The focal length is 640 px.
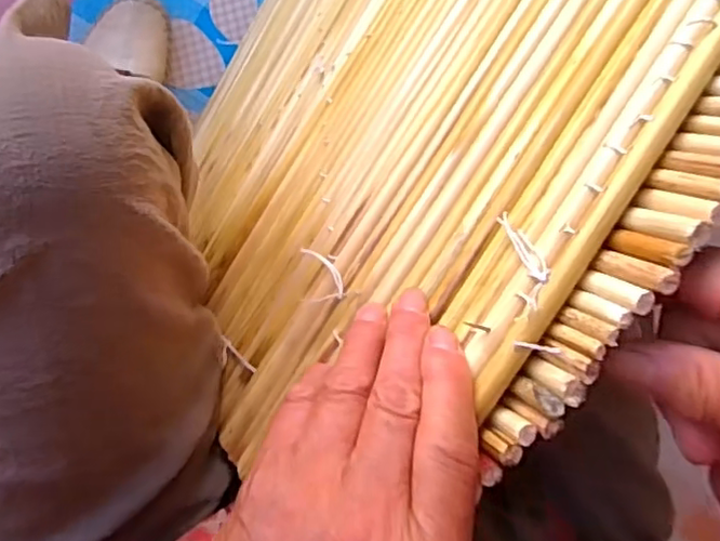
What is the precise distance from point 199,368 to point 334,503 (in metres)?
0.117

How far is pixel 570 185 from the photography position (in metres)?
0.246

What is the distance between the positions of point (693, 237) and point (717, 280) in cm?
1.7

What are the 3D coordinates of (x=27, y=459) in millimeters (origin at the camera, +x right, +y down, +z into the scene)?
(-124, 70, 234)

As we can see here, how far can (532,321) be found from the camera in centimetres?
23.3

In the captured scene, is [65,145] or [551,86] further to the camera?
[551,86]

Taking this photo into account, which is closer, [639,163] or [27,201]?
[27,201]

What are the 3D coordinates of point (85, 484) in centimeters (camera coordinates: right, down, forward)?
(-10.7, 8.1, 25.0)

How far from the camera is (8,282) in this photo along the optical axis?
20.2 cm

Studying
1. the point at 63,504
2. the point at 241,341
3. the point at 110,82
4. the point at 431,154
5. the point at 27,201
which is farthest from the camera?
the point at 241,341

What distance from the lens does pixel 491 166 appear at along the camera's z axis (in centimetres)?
27.5

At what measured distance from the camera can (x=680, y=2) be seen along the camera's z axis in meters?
0.244

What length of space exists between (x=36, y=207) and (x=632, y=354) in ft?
0.664

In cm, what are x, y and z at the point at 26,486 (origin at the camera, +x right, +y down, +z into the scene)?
(-12.7, 8.1, 24.0)

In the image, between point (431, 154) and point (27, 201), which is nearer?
point (27, 201)

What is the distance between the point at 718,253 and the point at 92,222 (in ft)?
0.663

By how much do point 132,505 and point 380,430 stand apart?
0.117 meters

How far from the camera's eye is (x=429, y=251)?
27.6 centimetres

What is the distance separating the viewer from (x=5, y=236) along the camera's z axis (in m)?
0.196

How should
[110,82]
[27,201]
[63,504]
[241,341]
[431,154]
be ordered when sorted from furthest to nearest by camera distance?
1. [241,341]
2. [431,154]
3. [63,504]
4. [110,82]
5. [27,201]

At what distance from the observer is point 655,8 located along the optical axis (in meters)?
0.252

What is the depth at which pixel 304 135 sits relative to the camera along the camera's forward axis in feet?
1.330

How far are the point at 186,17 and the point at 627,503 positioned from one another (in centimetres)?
51.8
